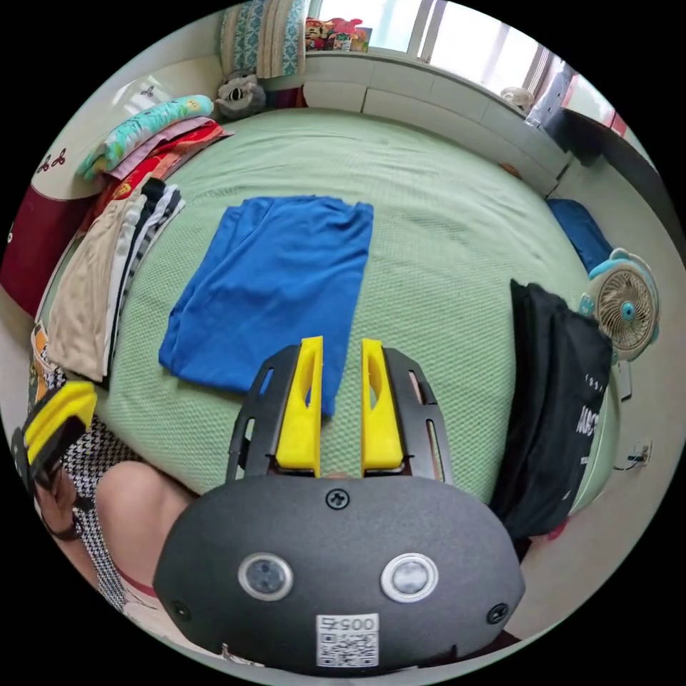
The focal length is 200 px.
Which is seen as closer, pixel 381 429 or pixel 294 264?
pixel 381 429

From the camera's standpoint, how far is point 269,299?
8.13 inches

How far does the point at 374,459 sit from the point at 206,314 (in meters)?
0.228

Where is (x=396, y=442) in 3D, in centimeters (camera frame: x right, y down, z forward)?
(1.8, 3.3, 6.5)

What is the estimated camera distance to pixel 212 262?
0.704ft

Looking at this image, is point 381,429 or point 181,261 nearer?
point 381,429

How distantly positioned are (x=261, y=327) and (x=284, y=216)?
17.2 centimetres

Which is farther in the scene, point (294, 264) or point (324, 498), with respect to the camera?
point (294, 264)

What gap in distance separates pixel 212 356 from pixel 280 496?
0.644ft

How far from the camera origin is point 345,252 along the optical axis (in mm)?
235

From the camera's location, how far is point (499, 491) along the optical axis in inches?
6.22

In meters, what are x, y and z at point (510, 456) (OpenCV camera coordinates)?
(0.197, 0.129, 0.166)

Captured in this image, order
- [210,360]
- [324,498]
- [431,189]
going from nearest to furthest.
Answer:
[324,498], [210,360], [431,189]

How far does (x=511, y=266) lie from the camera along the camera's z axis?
0.898 feet

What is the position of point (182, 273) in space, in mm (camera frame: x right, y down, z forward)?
(-231, -105, 216)

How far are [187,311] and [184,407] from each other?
11.0 centimetres

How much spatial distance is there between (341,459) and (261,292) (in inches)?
7.60

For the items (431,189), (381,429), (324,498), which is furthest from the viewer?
(431,189)

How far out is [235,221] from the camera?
0.234 metres

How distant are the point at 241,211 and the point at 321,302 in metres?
0.214

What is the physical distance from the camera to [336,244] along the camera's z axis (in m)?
0.240

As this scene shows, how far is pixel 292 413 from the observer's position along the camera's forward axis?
0.241 feet

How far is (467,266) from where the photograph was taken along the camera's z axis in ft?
0.844
